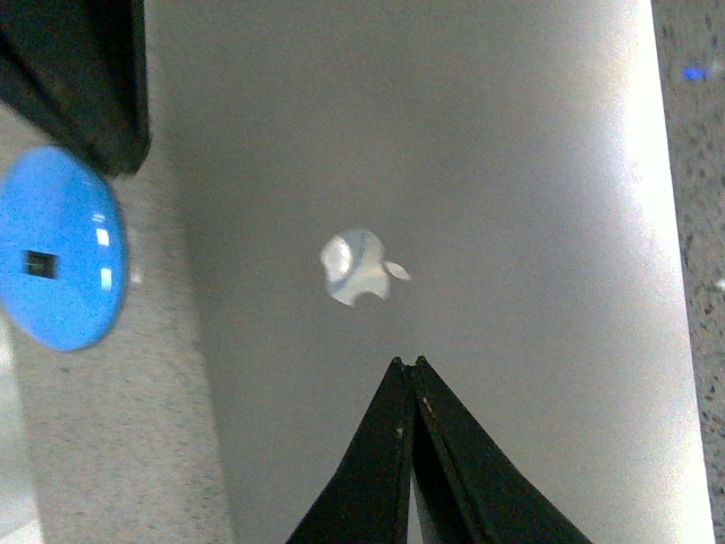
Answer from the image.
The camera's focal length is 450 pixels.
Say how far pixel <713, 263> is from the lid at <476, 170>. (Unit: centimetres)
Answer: 7.8
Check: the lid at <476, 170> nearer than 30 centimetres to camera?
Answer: Yes
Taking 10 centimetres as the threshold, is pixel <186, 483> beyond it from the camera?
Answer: Yes
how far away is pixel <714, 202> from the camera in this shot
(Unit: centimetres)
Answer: 13.3
